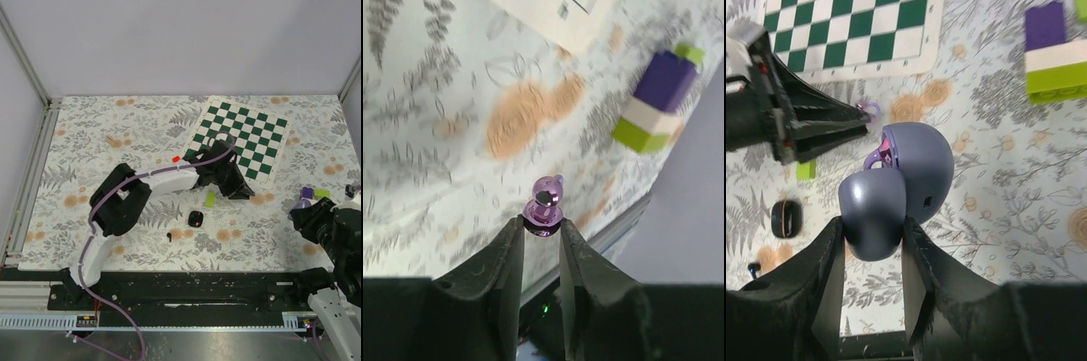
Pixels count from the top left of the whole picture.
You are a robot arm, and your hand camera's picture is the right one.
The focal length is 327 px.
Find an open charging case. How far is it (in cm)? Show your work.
Location: (915, 170)
Endpoints: (849, 248), (939, 132)
Span in pixels = √((939 − 849)² + (248 − 132)²) = 147 px
Real span ≈ 6.1 cm
Depth = focal length × real span / span in pixels = 327 × 6.1 / 147 = 13.6 cm
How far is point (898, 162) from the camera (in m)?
0.127
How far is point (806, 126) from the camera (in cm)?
30.0
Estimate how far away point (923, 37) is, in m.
0.377
